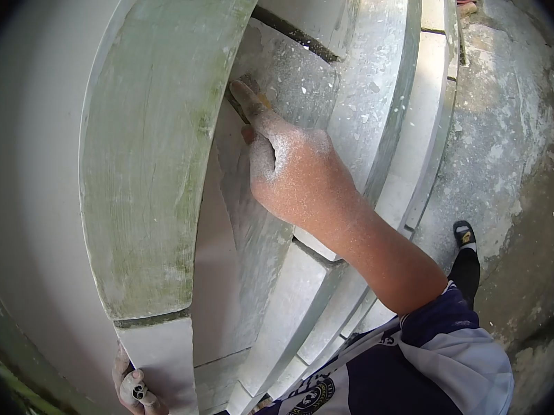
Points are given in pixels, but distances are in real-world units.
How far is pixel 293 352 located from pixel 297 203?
44.3 cm

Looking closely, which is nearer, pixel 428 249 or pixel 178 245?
pixel 178 245

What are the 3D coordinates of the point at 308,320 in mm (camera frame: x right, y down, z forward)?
(58, 207, 350)

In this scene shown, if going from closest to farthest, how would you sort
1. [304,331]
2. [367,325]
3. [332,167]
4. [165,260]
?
1. [165,260]
2. [332,167]
3. [304,331]
4. [367,325]

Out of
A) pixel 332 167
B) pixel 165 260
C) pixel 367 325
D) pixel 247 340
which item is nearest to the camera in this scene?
pixel 165 260

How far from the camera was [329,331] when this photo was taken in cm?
60.2

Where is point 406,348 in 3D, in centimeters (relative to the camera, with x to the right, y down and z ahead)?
(15.4, 16.9, 17.7)

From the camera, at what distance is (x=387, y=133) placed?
0.789 feet

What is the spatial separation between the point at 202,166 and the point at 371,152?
211 mm

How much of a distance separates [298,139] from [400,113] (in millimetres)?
203

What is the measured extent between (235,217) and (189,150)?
0.511ft

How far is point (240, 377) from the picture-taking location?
52.3cm

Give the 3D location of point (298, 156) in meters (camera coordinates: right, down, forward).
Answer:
(0.017, -0.039, 0.159)

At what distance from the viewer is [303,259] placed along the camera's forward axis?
1.086ft

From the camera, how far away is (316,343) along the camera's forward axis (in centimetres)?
63.8

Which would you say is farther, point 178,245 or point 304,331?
point 304,331

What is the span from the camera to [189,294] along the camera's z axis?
150 millimetres

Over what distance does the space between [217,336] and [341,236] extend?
31.7cm

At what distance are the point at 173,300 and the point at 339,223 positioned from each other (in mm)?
149

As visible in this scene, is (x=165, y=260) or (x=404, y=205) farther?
(x=404, y=205)

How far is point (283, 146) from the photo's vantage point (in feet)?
0.53

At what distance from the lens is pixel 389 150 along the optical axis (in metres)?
0.27

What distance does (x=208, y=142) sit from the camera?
0.11 meters
